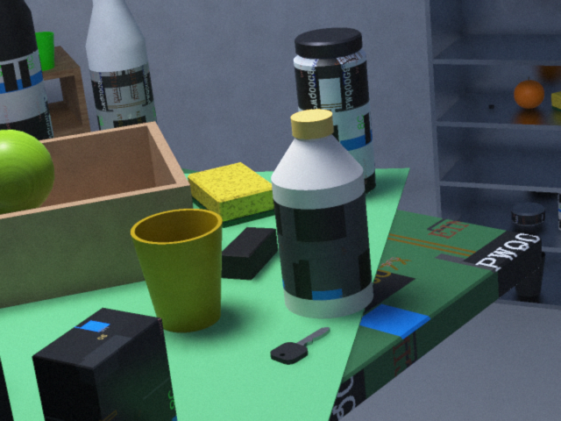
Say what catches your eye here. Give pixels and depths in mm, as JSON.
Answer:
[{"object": "block", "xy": [249, 253], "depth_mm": 930}, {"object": "bottle", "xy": [322, 222], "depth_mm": 829}]

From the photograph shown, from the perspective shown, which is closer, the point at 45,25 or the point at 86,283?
the point at 86,283

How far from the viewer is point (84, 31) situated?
10.596ft

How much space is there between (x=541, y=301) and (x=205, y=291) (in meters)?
2.183

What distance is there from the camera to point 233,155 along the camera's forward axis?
349.7 cm

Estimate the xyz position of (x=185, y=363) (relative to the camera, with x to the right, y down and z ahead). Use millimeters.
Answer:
(-67, 107, 814)

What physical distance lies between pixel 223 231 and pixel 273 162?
2.515m

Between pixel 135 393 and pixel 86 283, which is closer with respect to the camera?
pixel 135 393

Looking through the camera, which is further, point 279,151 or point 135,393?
point 279,151

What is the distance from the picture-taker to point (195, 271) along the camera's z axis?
0.836 meters

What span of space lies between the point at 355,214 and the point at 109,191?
35.9cm

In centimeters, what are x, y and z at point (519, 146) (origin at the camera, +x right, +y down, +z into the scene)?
(62.2, -16.6, 302.9)

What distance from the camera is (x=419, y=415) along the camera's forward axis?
2.492 meters

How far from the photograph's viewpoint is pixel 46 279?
93.3 cm

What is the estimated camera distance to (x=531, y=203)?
3.008 meters

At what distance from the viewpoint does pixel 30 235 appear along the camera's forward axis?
3.012 ft

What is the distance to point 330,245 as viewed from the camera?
0.835 metres

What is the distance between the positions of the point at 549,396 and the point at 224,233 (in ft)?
5.418
